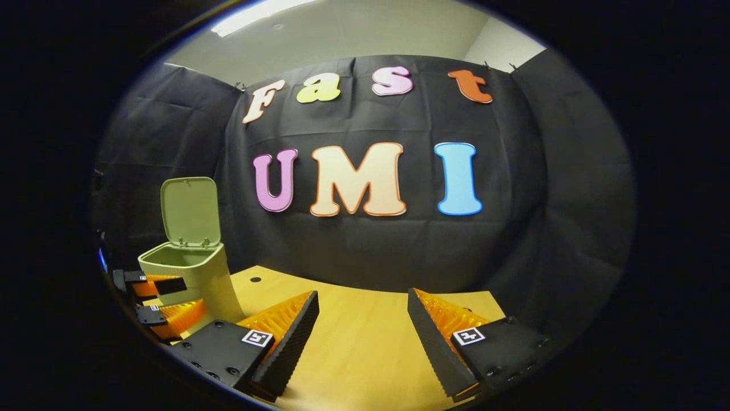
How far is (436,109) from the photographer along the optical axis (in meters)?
0.563

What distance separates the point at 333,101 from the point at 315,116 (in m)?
0.115

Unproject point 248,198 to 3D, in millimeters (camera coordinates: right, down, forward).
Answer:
(-567, -147, 823)

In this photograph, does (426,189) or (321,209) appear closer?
(426,189)

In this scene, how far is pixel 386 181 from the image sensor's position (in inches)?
24.87

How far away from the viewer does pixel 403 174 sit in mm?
616

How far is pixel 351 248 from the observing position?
27.69 inches

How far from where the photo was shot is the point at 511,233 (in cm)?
52.3

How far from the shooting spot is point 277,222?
79.2 centimetres

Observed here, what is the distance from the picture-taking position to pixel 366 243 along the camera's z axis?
2.238 feet

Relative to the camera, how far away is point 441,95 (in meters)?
0.553

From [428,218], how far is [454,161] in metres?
0.247

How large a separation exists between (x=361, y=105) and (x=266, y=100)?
1.932 ft

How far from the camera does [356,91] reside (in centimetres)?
64.2

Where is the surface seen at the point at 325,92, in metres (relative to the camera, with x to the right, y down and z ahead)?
(-0.166, -0.694, 0.664)

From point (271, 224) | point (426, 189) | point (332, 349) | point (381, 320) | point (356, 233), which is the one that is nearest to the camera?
point (332, 349)

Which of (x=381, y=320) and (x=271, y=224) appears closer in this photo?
(x=381, y=320)

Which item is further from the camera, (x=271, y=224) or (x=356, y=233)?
(x=271, y=224)

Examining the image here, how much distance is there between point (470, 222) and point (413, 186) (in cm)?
24.3

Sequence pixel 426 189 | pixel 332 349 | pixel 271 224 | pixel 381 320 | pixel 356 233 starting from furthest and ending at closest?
pixel 271 224 > pixel 356 233 > pixel 426 189 > pixel 381 320 > pixel 332 349

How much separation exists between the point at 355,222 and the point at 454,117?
609 millimetres

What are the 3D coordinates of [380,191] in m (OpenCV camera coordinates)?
(0.067, -0.128, 0.642)

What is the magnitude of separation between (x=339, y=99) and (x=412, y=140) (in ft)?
1.325
